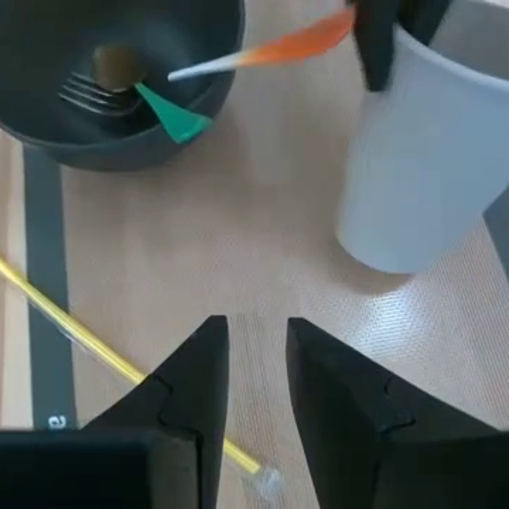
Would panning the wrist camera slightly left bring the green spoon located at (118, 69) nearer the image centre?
yes
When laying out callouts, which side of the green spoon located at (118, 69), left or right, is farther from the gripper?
left
